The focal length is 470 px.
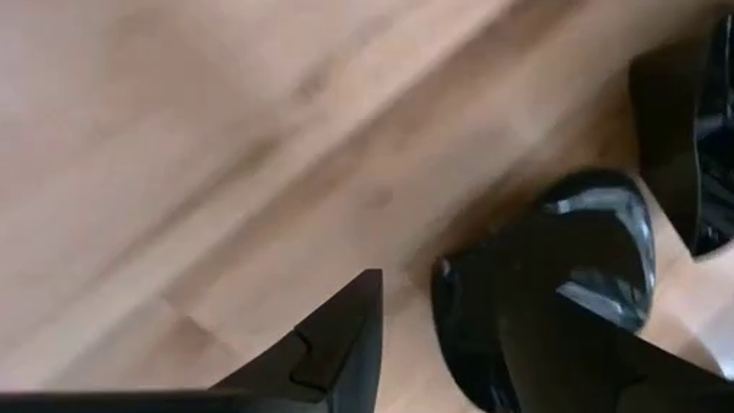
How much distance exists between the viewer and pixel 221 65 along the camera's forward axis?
0.102 meters

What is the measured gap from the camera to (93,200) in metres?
0.102

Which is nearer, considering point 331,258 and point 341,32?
point 341,32

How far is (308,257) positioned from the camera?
0.128 meters

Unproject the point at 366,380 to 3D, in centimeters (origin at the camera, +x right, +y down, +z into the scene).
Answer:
(0.0, 3.0, 8.1)

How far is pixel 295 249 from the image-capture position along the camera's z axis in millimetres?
126

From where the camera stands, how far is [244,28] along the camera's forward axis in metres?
0.101

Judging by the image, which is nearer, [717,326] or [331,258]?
[331,258]

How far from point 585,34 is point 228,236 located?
122mm

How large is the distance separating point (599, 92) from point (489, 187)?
0.172 feet

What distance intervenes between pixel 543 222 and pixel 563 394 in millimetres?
70

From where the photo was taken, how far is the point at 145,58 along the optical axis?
0.315 ft

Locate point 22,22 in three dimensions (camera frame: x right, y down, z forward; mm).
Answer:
(-61, -33, 87)

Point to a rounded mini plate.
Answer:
[546,286]

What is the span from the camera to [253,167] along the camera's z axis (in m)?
0.113

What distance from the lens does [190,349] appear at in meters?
0.123

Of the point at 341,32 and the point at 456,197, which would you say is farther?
the point at 456,197
